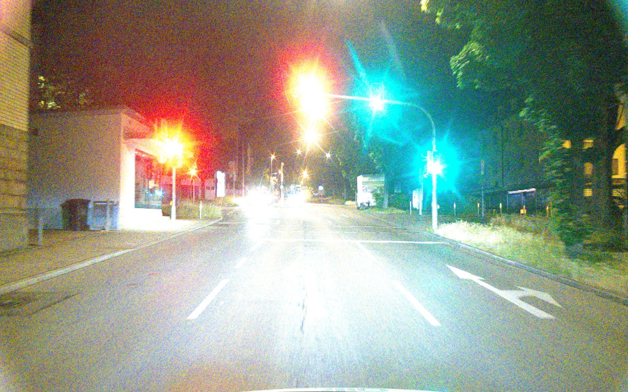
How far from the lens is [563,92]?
1123cm

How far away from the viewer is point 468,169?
201ft

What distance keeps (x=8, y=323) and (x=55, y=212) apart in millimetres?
14917

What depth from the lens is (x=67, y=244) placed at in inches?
548

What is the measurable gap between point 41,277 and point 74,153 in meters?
11.9

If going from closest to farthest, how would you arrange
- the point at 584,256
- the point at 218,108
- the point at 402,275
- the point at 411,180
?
the point at 402,275 < the point at 584,256 < the point at 218,108 < the point at 411,180

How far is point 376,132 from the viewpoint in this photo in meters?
39.2

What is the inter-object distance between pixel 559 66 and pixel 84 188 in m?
16.1

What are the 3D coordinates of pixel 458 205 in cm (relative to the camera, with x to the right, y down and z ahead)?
(1077, 93, 4077)

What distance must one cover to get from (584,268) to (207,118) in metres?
23.5

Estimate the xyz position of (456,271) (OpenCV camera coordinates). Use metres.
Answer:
(2.73, 1.49, 10.51)

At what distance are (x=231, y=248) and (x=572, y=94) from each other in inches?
354

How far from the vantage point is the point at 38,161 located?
1945 cm

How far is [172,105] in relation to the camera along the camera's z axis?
90.4 ft

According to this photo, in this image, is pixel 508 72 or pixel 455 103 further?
pixel 455 103

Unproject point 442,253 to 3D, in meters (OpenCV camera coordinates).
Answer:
(3.24, 1.51, 13.89)

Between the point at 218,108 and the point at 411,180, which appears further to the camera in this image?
the point at 411,180

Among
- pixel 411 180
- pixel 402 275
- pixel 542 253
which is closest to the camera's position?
pixel 402 275

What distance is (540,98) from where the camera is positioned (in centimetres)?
1171

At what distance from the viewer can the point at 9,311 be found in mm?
6585

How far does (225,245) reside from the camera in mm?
15106

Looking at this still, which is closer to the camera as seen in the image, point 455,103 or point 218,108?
point 218,108

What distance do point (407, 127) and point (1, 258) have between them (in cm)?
3240
